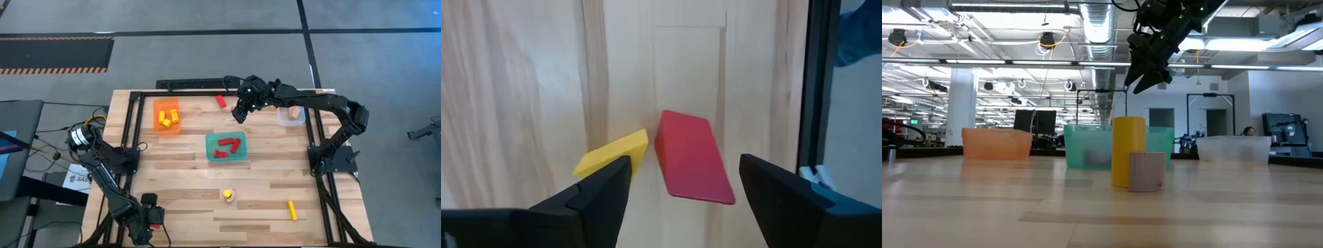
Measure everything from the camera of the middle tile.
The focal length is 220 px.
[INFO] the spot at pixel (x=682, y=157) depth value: 106mm
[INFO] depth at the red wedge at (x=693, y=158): 106mm
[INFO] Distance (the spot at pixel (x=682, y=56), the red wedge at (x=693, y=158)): 64mm
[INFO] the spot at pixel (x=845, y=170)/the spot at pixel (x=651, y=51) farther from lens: the spot at pixel (x=845, y=170)
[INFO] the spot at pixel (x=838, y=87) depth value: 152mm
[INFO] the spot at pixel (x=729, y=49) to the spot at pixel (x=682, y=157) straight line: 77mm
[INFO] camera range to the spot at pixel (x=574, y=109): 132mm
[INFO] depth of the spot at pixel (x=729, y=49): 138mm
